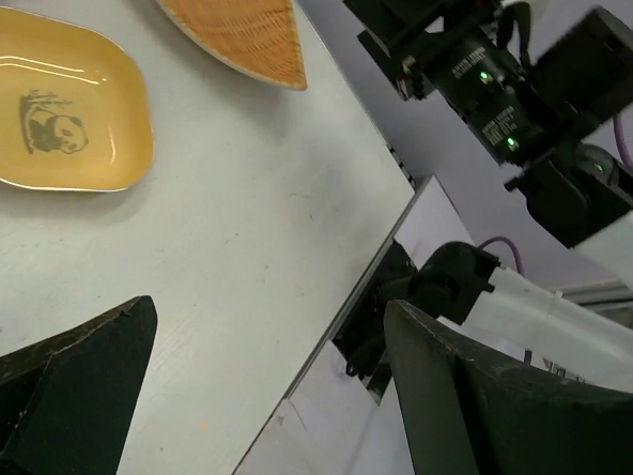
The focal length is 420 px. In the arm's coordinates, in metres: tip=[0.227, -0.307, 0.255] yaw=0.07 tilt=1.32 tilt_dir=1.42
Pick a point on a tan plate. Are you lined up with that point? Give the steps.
Tan plate: at (47, 96)
Spot straight below the gripper: (79, 363)
Gap right in the picture: about -0.063 m
Gap up in the picture: about 0.210 m
Picture right, in the arm's axes = (cos(yaw), sin(yaw)) = (cos(0.07), sin(0.07)) = (0.998, 0.070)
Picture up, in the arm's axes = (-sin(yaw), cos(yaw)) = (-0.070, 0.998)
Move = gap right * picture right + gap up * picture up = -0.063 * (0.998, 0.070) + 0.210 * (-0.070, 0.998) = (-0.078, 0.205) m
New position = tip + move = (0.227, -0.307) + (-0.078, 0.205) = (0.149, -0.102) m
Distance to move = sqrt((-0.078)^2 + 0.205^2) = 0.219 m
Lined up (within 0.02 m)? 0.219 >= 0.02, so no
